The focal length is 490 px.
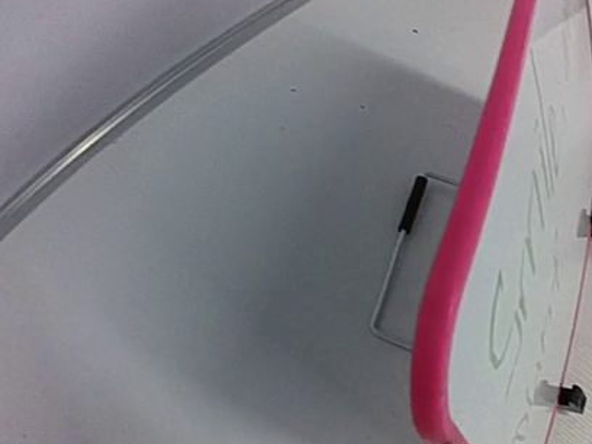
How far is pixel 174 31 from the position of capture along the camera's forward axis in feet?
1.730

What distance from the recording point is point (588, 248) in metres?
0.374

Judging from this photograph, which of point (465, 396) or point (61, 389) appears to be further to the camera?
point (61, 389)

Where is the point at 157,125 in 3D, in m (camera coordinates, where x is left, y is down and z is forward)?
(0.141, -0.098, 0.485)

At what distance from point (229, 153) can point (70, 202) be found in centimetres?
16.3

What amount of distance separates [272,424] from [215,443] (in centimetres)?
4.3

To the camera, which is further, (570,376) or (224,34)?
(224,34)

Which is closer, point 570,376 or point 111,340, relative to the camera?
point 570,376

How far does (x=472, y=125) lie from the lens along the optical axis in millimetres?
457

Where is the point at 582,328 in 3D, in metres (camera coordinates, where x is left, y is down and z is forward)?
(-0.228, 0.085, 0.342)

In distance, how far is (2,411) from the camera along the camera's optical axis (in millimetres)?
341

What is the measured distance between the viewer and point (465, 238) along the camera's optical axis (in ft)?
0.297

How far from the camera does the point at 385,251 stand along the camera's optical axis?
392 mm

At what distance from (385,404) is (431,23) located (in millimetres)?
437

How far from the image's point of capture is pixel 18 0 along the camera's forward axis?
0.367 meters

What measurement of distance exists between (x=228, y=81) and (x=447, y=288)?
464mm

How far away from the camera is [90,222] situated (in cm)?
43.0

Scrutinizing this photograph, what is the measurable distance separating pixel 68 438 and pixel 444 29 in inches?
22.33

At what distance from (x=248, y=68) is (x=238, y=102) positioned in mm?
52

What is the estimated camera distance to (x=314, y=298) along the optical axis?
1.233ft

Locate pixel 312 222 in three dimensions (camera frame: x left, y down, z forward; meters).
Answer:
(-0.014, 0.001, 0.411)

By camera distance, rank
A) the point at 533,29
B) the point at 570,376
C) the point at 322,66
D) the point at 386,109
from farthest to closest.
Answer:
the point at 322,66, the point at 386,109, the point at 570,376, the point at 533,29

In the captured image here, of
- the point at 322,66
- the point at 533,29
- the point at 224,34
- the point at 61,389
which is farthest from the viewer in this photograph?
the point at 224,34
